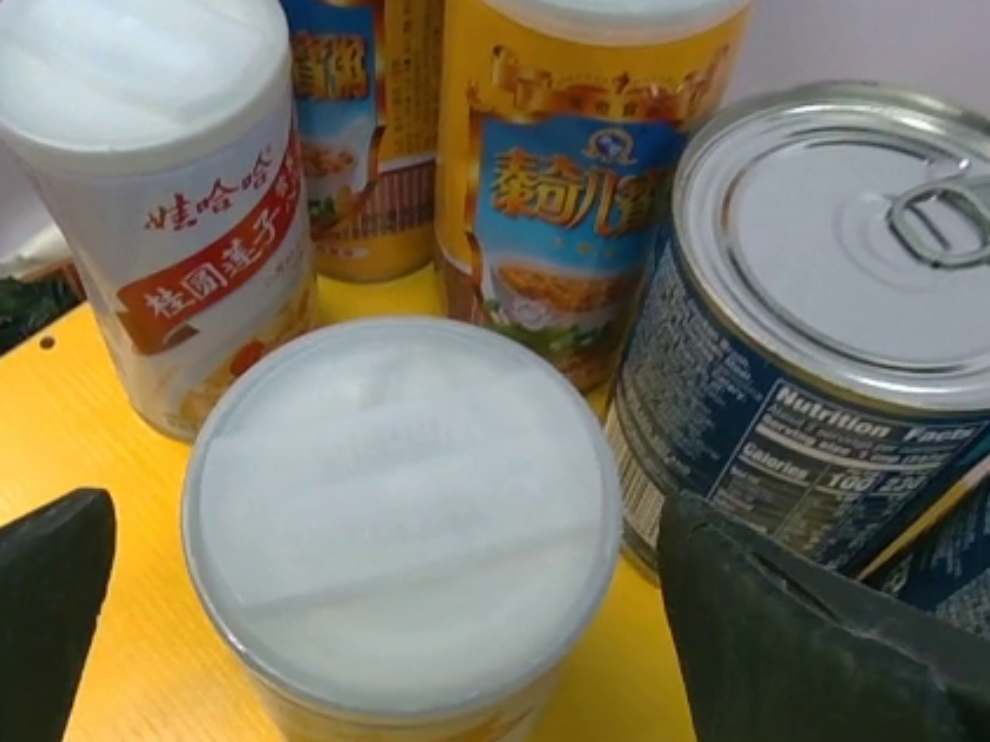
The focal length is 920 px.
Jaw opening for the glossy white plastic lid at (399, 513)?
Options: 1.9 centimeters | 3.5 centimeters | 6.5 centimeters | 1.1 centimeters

6.5 centimeters

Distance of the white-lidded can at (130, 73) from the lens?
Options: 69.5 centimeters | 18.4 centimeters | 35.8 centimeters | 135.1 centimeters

18.4 centimeters

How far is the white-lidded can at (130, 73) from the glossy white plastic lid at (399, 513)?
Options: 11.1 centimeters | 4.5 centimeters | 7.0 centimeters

11.1 centimeters

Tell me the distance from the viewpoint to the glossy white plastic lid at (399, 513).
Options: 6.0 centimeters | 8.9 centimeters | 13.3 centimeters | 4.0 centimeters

13.3 centimeters

